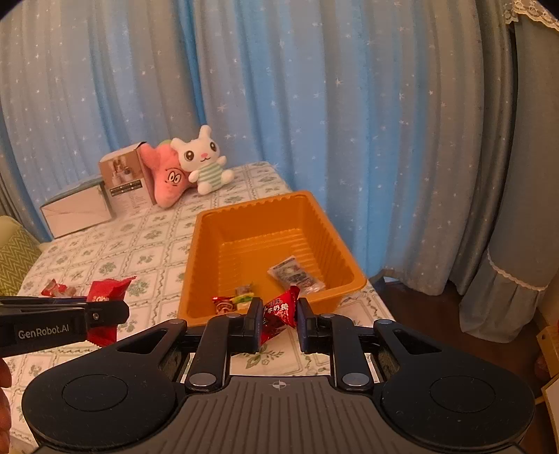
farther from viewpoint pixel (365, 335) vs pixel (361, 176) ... pixel (361, 176)
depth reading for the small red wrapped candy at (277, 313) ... 133mm
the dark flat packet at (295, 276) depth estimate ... 358mm
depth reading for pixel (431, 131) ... 821mm
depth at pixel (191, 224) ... 568mm
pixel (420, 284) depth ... 1195mm
